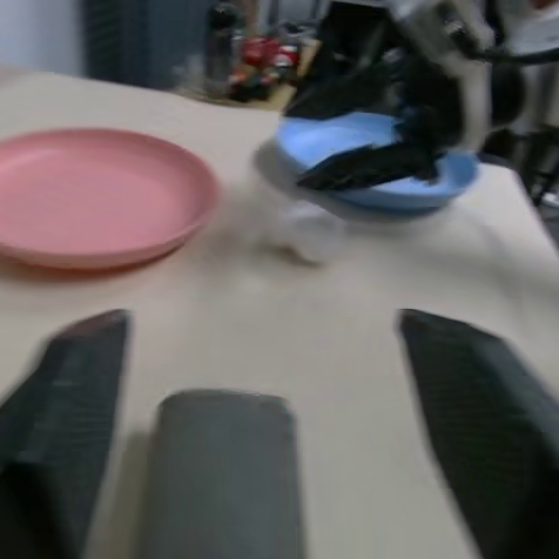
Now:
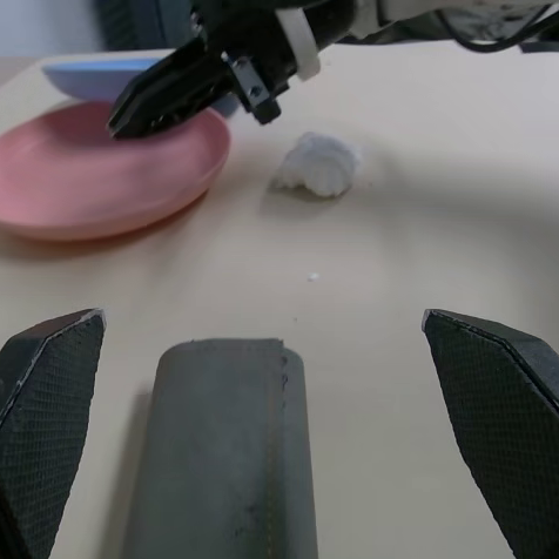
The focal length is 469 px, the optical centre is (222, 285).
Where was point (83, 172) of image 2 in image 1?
[71, 197]
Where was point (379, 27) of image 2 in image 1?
moved
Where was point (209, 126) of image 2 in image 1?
[200, 174]
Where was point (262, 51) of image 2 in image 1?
moved
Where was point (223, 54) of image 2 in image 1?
moved
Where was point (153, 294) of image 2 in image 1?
[138, 332]
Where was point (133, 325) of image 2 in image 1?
hidden
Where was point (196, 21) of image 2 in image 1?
moved
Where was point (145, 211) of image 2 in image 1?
[135, 249]
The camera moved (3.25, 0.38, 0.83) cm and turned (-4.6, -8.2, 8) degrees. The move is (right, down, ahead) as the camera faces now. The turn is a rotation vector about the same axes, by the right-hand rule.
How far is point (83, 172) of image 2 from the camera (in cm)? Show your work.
Match in image 1: (71, 197)
Lens distortion: small
Corrected for the turn = (71, 197) rotated by (4.6, 8.2, -8) degrees = (127, 178)
Disparity in x = 127 - 83 = 44 px
Pixels from centre = 127 - 222 = -95 px
Depth = (focal length * move right - pixels from centre * move ahead) / disparity = (469 * 3.25 - (-95) * 0.83) / 44 = (1524.25 - (-78.85)) / 44 = 1603.1 / 44 = 36.4 cm
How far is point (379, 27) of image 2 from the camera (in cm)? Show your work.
Match in image 1: it moved, so can't triangulate
Depth ≈ 26.0 cm
